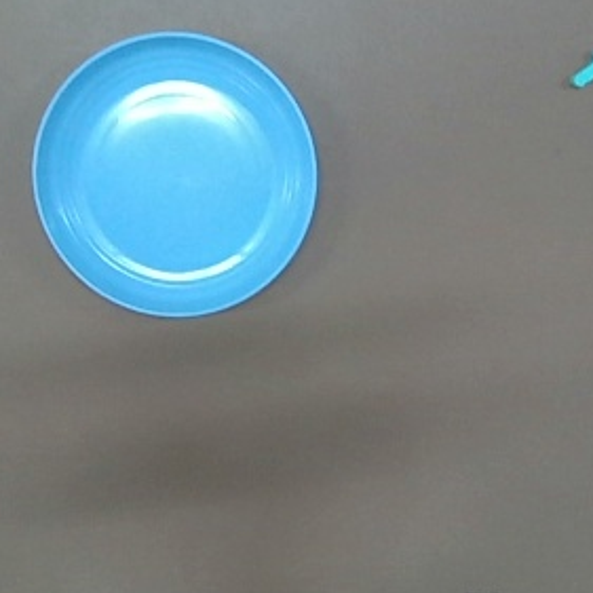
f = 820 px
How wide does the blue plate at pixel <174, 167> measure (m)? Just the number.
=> 0.196
